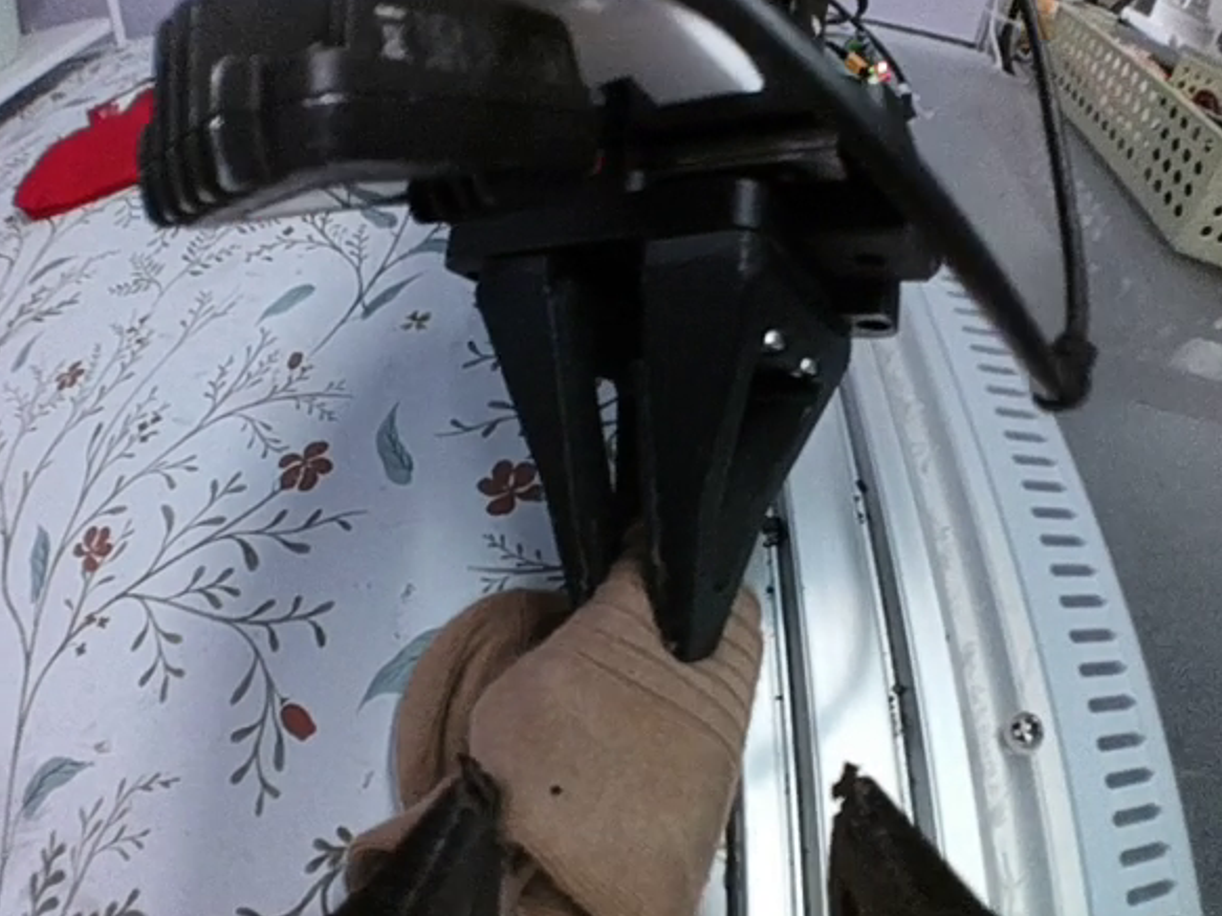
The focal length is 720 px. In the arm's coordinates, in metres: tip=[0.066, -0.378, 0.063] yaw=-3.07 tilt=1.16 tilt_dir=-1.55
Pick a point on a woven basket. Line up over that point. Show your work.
Woven basket: pixel (1193, 145)
Going straight down, the gripper lands at: (659, 818)
Offset right in the image ≈ 0.310 m
Offset up in the image ≈ 0.317 m
Image right, in the arm's axes = (cos(yaw), sin(yaw)) = (cos(-3.07), sin(-3.07)) = (-0.997, -0.072)
Image up, in the arm's axes = (-sin(yaw), cos(yaw)) = (0.072, -0.997)
Move = offset right · image right + offset up · image up = 0.310 · (-0.997, -0.072) + 0.317 · (0.072, -0.997) = (-0.286, -0.338) m
Target = tip + move = (0.066, -0.378) + (-0.286, -0.338) = (-0.220, -0.716) m
Length of the move = √((-0.286)² + (-0.338)²) = 0.443 m
Lined up before moving (within 0.02 m)? 0.443 ≥ 0.02, so no
